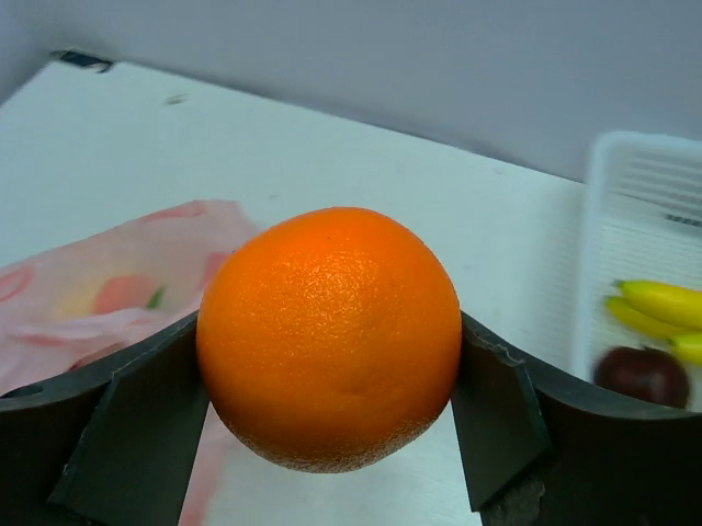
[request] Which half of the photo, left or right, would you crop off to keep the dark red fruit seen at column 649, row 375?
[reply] Left
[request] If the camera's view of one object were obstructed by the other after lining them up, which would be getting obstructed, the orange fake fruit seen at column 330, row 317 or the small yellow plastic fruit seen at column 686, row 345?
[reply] The small yellow plastic fruit
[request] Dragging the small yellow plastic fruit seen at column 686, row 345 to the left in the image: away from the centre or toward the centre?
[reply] Toward the centre
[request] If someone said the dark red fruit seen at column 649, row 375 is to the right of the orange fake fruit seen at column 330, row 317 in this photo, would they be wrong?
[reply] No
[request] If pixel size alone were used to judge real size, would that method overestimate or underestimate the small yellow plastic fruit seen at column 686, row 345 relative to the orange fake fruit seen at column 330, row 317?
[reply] Underestimate
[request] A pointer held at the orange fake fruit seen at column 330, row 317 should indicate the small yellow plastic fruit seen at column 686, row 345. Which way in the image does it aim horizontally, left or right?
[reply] Right
